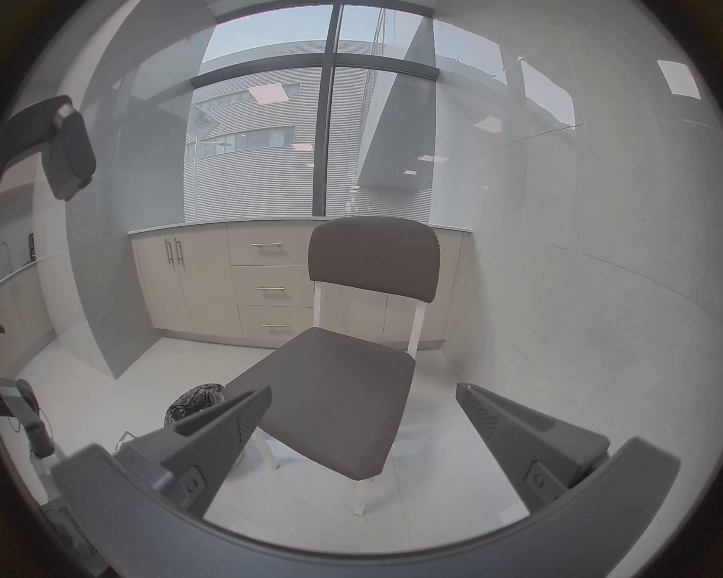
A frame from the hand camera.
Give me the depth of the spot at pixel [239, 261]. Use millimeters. ~890 mm
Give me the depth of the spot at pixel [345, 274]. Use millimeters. ~562 mm
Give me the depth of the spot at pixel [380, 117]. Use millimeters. ~1047 mm
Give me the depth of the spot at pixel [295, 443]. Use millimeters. ~270 mm
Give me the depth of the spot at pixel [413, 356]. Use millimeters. ~548 mm
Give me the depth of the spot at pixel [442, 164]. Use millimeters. ~1129 mm
